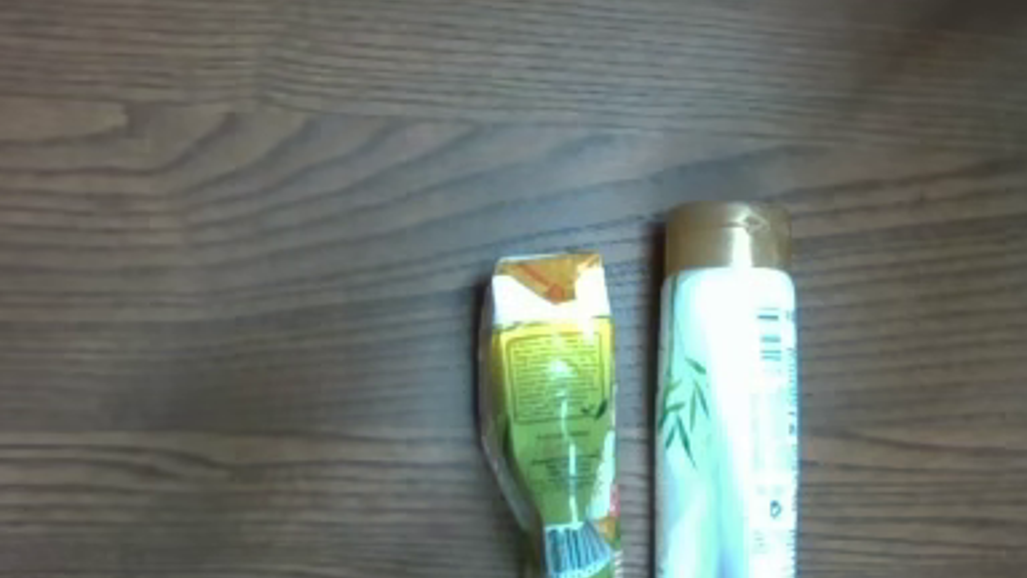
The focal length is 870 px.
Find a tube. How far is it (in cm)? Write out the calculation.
Location: (728, 301)
Endpoints: (656, 489), (795, 489)
Span in the image = 795 - 656 = 139 px
Real span: about 5.0 cm
Depth = focal length * real span / span in the image = 870 * 5.0 / 139 = 31.3 cm
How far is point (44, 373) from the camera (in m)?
0.315
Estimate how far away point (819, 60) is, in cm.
37.3
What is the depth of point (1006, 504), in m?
0.377
